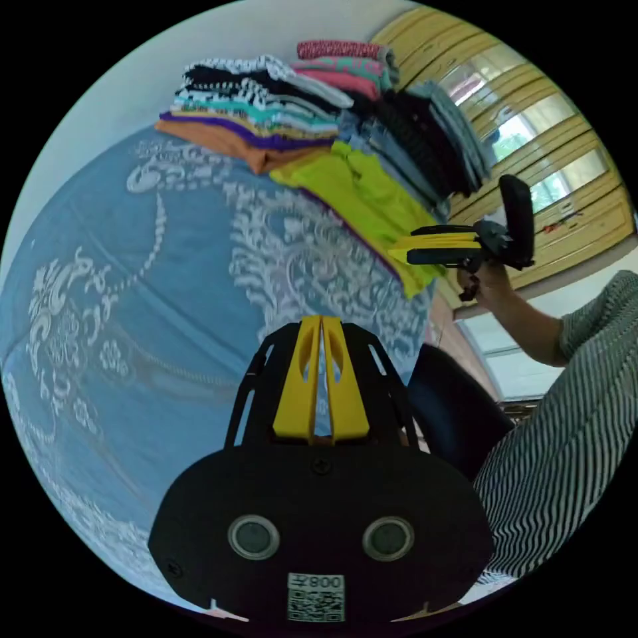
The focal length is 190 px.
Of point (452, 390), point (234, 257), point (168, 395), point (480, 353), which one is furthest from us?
point (480, 353)

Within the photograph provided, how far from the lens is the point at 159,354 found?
0.672ft

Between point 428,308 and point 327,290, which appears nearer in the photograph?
point 327,290

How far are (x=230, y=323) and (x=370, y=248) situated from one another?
347 mm

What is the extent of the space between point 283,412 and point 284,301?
0.248 metres

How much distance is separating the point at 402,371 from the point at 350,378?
32.3 centimetres

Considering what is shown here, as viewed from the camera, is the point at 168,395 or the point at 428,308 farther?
the point at 428,308

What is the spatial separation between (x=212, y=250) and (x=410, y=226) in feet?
1.522

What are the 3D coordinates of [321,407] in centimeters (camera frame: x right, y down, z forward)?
(0.0, 12.6, 27.3)

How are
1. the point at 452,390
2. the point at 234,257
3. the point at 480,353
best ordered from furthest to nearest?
the point at 480,353 > the point at 452,390 > the point at 234,257

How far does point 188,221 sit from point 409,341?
1.675 feet

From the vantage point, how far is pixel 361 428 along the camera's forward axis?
0.204 feet

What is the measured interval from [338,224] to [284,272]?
0.196 meters

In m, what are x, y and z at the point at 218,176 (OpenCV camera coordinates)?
(-0.237, -0.342, 0.305)

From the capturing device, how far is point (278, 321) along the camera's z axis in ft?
0.941

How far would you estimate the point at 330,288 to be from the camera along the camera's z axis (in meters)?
0.342

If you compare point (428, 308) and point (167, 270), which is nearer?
point (167, 270)

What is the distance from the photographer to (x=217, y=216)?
28.5 centimetres

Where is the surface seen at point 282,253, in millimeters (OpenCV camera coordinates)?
(-73, -131, 320)

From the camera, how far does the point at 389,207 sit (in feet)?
1.319

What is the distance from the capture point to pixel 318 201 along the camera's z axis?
0.392 m

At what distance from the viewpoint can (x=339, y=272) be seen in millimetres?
360

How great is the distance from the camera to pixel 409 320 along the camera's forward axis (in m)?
0.402
